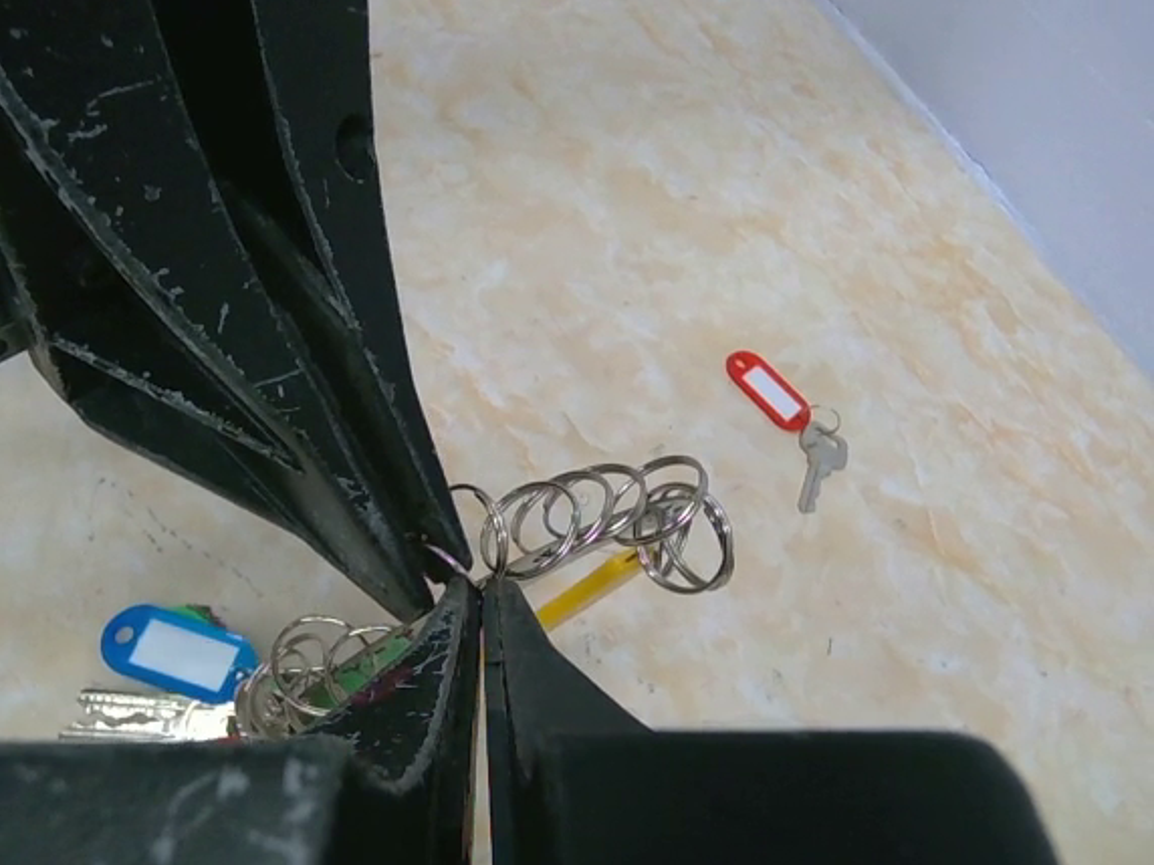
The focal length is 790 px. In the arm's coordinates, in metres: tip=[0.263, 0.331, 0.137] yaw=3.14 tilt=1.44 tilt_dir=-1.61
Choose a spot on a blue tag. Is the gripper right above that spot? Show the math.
Blue tag: pixel (176, 648)
Going straight down, the gripper lands at: (373, 749)
Gap right in the image ≈ -0.063 m
Gap up in the image ≈ 0.021 m
Image right, in the arm's axes = (cos(yaw), sin(yaw)) = (cos(3.14), sin(3.14)) = (-1.000, 0.002)
Image up, in the arm's axes = (-sin(yaw), cos(yaw)) = (-0.002, -1.000)
Move = gap right · image right + gap up · image up = -0.063 · (-1.000, 0.002) + 0.021 · (-0.002, -1.000) = (0.063, -0.021) m
New position = tip + move = (0.263, 0.331) + (0.063, -0.021) = (0.326, 0.310) m
Length of the move = √(0.063² + (-0.021)²) = 0.066 m
Lined up (within 0.02 m)? 0.066 ≥ 0.02, so no
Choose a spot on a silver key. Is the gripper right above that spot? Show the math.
Silver key: pixel (128, 712)
Going straight down, the gripper lands at: (373, 749)
Gap right in the image ≈ -0.074 m
Gap up in the image ≈ 0.005 m
Image right, in the arm's axes = (cos(yaw), sin(yaw)) = (cos(3.14), sin(3.14)) = (-1.000, 0.002)
Image up, in the arm's axes = (-sin(yaw), cos(yaw)) = (-0.002, -1.000)
Move = gap right · image right + gap up · image up = -0.074 · (-1.000, 0.002) + 0.005 · (-0.002, -1.000) = (0.074, -0.005) m
New position = tip + move = (0.263, 0.331) + (0.074, -0.005) = (0.337, 0.326) m
Length of the move = √(0.074² + (-0.005)²) = 0.074 m
Lined up (within 0.02 m)? 0.074 ≥ 0.02, so no
